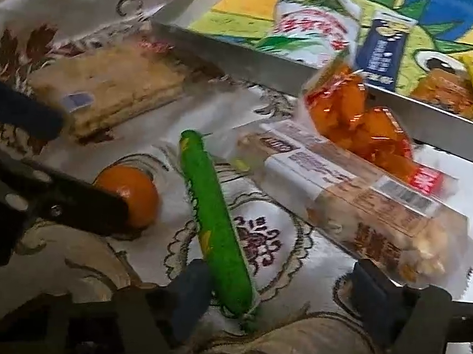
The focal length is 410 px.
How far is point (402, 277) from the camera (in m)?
0.17
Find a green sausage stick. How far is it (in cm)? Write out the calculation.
Location: (217, 238)
Opposite edges: (198, 228), (230, 217)
Apparent size = √((230 - 198)² + (228 - 217)²) = 34 px
True size ≈ 1.5 cm
Distance = focal length × true size / apparent size = 410 × 1.5 / 34 = 18.1 cm
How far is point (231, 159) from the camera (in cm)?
22.7
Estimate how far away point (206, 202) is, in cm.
19.3
